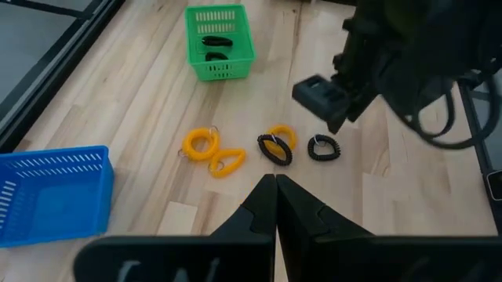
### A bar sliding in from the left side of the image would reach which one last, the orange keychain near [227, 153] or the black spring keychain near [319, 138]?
the black spring keychain

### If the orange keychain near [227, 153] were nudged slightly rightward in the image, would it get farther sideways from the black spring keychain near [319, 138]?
no

